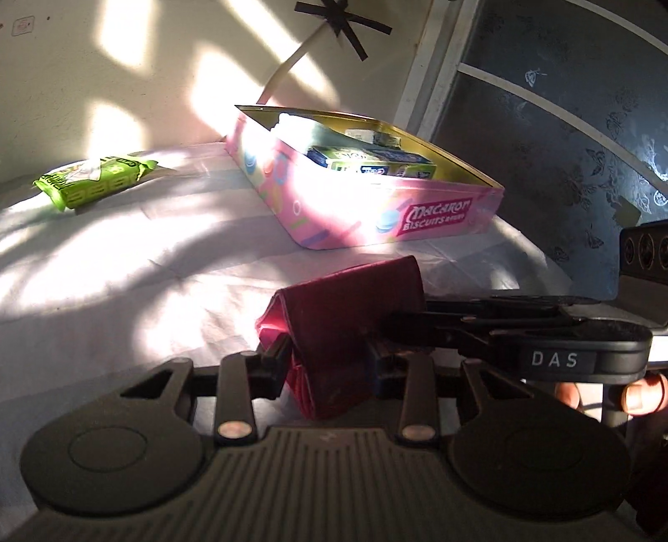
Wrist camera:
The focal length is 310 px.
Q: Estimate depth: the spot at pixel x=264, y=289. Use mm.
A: 214
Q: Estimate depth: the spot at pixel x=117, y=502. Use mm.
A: 35
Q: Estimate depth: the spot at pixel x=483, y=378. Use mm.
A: 83
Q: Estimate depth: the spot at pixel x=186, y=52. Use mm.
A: 321
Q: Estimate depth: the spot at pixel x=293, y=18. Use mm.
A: 370
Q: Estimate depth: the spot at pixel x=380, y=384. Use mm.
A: 101
